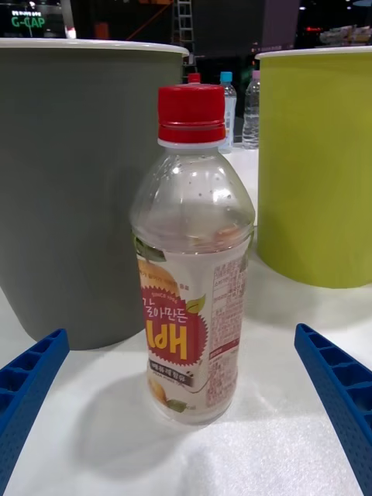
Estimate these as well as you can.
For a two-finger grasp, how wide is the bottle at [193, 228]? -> 56 mm, roughly.
